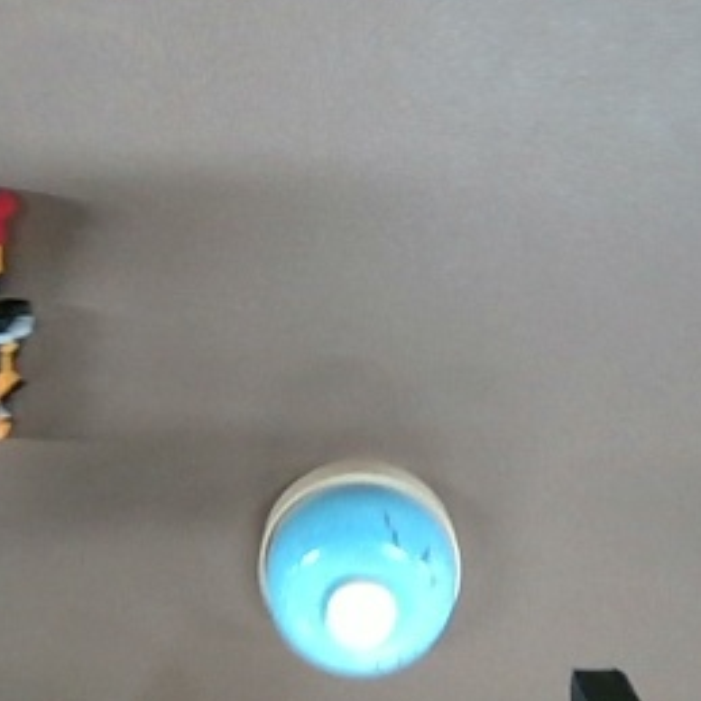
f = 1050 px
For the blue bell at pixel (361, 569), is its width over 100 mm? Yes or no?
no
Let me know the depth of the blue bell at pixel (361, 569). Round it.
31 cm
